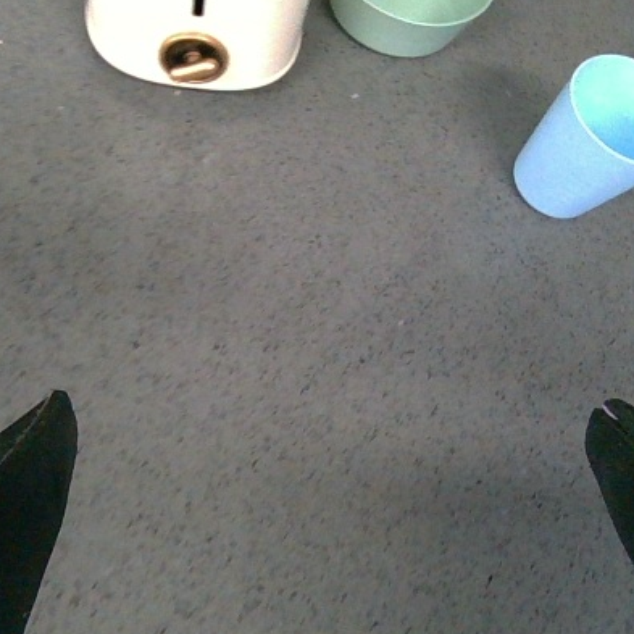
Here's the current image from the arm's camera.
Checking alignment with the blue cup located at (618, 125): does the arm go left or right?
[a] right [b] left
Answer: a
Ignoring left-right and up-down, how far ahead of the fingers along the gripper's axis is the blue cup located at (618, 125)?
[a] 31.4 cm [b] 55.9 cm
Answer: a
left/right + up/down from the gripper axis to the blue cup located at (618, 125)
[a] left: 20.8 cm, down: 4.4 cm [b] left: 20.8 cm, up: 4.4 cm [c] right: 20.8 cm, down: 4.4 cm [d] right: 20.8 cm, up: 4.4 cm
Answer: c
